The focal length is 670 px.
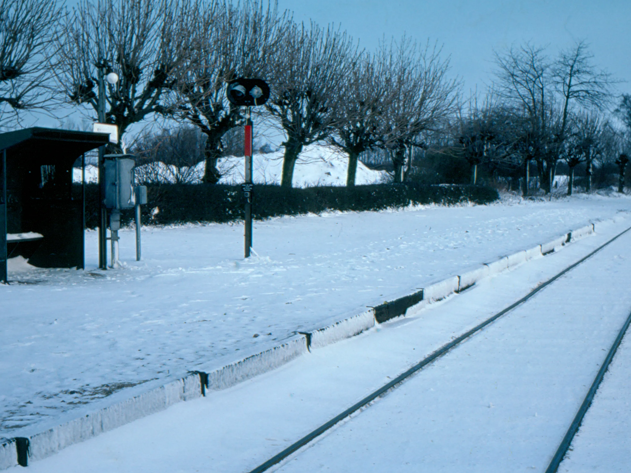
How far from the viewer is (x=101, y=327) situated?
6.06 meters

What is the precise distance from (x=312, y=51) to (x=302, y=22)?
121 cm

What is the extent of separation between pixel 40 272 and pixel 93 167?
34176 millimetres

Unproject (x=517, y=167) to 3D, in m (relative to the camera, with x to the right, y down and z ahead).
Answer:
(15.51, -5.30, 51.14)

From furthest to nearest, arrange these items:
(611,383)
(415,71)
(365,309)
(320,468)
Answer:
(415,71)
(365,309)
(611,383)
(320,468)

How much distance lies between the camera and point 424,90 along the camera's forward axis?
33619mm

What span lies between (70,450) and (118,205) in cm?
684

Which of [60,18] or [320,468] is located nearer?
[320,468]

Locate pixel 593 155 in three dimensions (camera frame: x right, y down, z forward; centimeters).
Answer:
(2533, -738, 6067)

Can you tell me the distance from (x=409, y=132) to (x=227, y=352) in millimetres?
28882

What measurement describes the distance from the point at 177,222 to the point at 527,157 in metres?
32.6

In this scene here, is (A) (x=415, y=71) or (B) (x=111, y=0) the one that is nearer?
(B) (x=111, y=0)

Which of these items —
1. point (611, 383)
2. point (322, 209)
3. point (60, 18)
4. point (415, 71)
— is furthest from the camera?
point (415, 71)

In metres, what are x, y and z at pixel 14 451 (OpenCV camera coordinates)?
(-1.49, 1.07, 3.33)

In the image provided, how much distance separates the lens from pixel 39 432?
343 cm

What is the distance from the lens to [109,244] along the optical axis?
1390 centimetres

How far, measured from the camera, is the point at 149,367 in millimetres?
4702

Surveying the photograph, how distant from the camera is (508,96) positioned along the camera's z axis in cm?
4977

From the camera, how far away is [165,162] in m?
30.5

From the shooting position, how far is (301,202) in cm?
2316

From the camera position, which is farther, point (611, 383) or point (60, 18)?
point (60, 18)

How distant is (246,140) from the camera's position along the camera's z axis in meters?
10.7

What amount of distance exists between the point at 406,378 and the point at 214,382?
1391 millimetres
